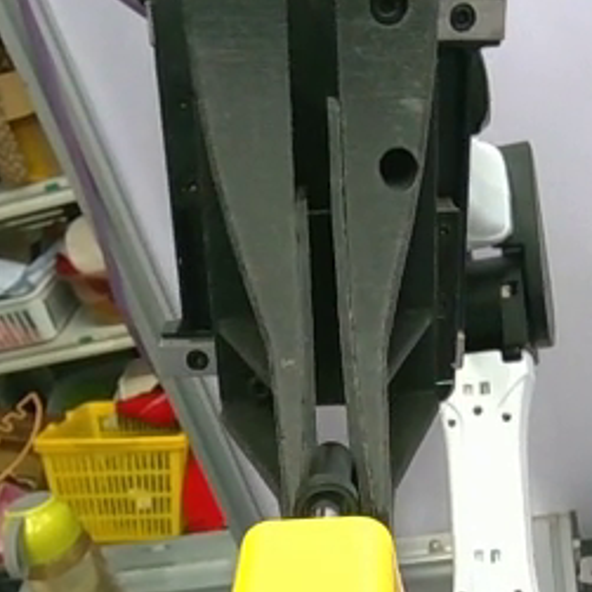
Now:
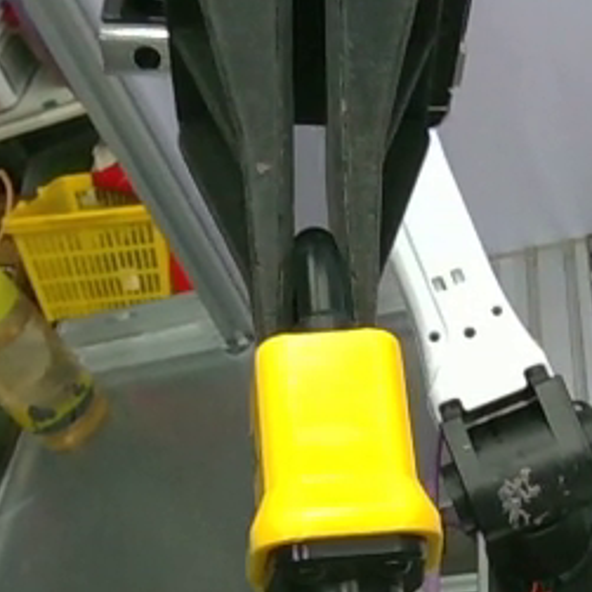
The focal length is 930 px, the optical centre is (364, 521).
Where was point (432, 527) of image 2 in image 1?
moved
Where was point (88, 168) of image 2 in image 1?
[111, 396]
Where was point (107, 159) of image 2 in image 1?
[132, 389]
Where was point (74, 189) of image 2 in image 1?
[97, 415]
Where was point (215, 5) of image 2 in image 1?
moved
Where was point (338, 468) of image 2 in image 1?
moved
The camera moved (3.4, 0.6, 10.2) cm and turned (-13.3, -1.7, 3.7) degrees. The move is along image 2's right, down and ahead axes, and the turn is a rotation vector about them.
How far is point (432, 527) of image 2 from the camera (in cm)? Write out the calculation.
Match in image 1: it moved, so can't triangulate
Depth by eye ≈ 13.3 cm
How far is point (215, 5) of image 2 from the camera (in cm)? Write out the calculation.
Match in image 1: it moved, so can't triangulate
Depth by eye ≈ 14.5 cm
